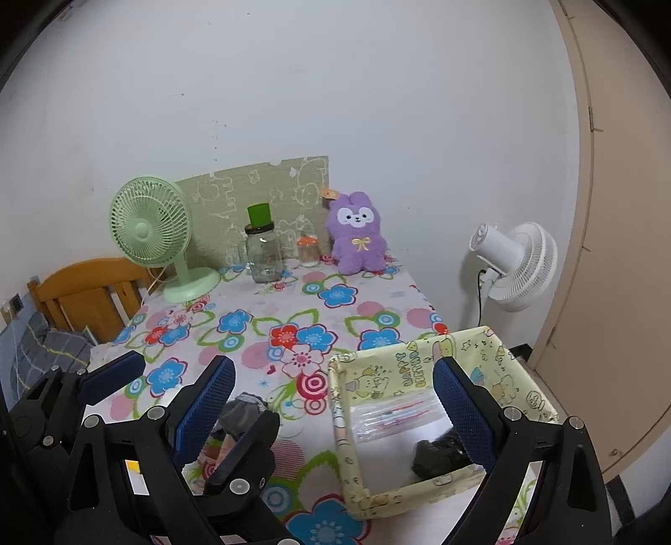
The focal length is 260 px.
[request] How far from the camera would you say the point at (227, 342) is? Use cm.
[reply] 43.6 cm
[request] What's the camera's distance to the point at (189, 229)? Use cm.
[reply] 49.8 cm
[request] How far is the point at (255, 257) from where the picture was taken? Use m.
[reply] 0.595 m
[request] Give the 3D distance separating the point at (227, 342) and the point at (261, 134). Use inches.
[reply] 20.7 in
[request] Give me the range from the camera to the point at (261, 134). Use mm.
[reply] 582 mm
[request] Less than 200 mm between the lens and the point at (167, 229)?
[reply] nope
